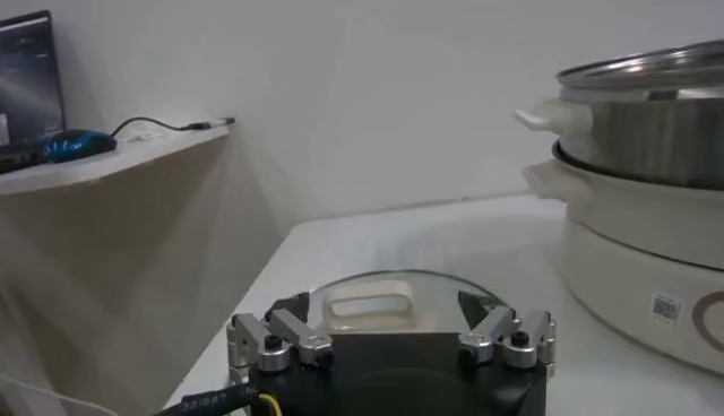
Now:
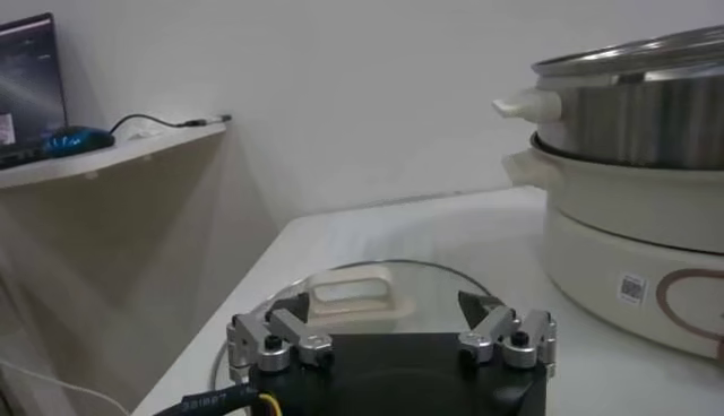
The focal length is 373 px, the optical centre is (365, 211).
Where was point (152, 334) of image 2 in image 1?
[150, 339]
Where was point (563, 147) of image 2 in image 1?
[591, 161]
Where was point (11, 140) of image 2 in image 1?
[6, 142]
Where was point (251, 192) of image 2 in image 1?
[254, 197]
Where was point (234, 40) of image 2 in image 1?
[239, 41]
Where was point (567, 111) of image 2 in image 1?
[597, 125]
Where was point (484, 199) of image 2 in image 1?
[493, 205]
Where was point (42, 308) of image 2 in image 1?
[37, 312]
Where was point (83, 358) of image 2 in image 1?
[79, 364]
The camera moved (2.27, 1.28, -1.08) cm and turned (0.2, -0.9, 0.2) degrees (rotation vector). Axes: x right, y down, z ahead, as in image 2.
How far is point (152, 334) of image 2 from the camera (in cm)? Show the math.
Same point in image 1: (150, 339)
Lens distortion: small
Without the rotation = (150, 339) rotated by (-0.2, 0.9, -0.2) degrees = (158, 340)
Shift in x = 158 - 152 = 6 px, too small to triangulate
Depth ~ 92.6 cm
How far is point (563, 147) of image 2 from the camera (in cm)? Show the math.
Same point in image 1: (591, 161)
Lens distortion: small
Without the rotation = (591, 161) rotated by (-0.2, 0.9, -0.2) degrees = (599, 161)
Shift in x = 599 - 563 = 36 px
Pixels from centre = 599 - 365 = 234 px
Depth = (focal length * move right - pixels from centre * move ahead) / shift = (373 * 2.27 - 234 * (-1.08)) / 36 = (846.71 - (-252.72)) / 36 = 1099.43 / 36 = 30.5 cm
